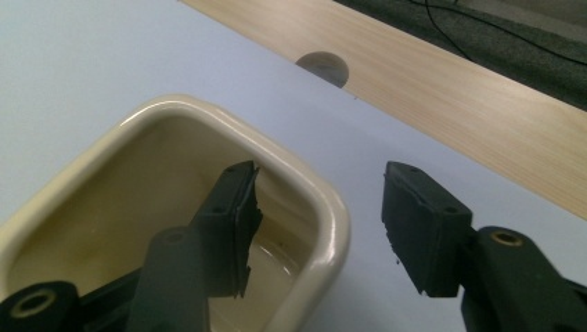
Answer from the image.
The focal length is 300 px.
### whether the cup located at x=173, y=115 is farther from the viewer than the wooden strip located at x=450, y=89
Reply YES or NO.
NO.

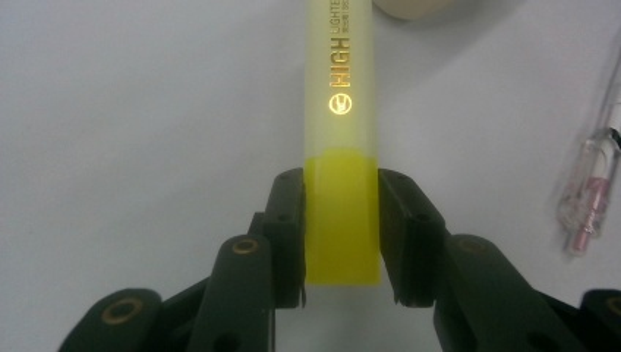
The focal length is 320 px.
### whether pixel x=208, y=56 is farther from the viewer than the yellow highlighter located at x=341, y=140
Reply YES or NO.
YES.

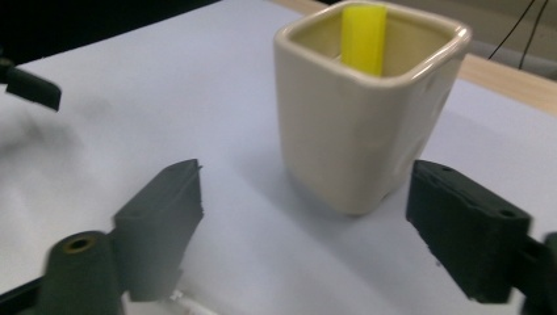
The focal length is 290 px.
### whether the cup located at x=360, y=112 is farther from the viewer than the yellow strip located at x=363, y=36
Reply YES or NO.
NO.

